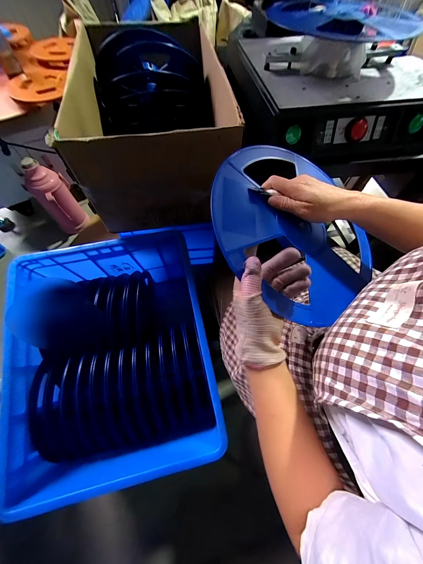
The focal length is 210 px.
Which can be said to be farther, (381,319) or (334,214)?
(334,214)

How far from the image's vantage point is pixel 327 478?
0.231m

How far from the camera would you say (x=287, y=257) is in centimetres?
26.8

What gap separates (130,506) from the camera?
0.705 metres

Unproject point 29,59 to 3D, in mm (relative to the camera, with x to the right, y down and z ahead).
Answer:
(-954, -1170, 1106)

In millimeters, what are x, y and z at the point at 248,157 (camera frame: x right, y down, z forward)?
(61, -206, 350)

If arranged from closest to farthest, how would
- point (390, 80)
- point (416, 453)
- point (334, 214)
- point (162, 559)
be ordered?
1. point (416, 453)
2. point (334, 214)
3. point (390, 80)
4. point (162, 559)

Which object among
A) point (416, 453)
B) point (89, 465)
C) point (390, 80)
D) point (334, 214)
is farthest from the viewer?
point (89, 465)

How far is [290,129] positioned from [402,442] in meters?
0.535

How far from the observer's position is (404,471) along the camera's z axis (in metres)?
0.140

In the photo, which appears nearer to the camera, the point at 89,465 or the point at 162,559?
the point at 89,465

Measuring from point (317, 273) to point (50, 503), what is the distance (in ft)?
2.246

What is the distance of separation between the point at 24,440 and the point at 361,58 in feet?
3.855

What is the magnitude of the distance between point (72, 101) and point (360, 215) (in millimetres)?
663

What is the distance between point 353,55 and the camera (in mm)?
450

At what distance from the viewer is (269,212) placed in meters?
0.333

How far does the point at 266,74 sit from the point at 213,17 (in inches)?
52.58

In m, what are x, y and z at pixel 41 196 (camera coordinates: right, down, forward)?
(-0.819, -0.411, 1.014)

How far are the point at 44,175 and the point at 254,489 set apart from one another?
1.574 m

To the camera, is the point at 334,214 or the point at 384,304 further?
the point at 334,214

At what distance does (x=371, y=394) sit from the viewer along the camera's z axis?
17.8 centimetres

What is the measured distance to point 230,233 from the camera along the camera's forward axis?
29.2cm

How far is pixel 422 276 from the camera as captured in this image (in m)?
0.215
